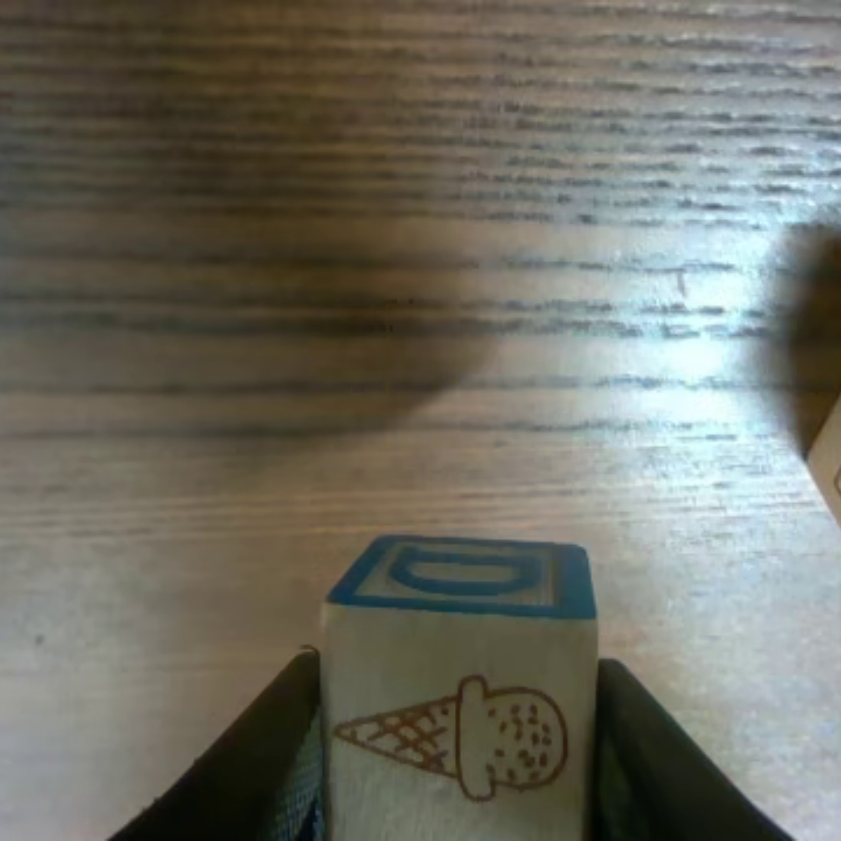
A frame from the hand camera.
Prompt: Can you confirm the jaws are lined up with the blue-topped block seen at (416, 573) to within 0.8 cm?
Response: No.

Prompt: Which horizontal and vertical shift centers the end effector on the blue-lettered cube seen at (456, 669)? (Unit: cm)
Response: Right: 0.1 cm and up: 1.6 cm.

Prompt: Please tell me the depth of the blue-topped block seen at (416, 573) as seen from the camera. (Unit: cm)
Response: Approximately 8.8 cm.

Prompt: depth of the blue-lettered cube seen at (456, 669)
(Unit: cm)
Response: Approximately 7.6 cm.

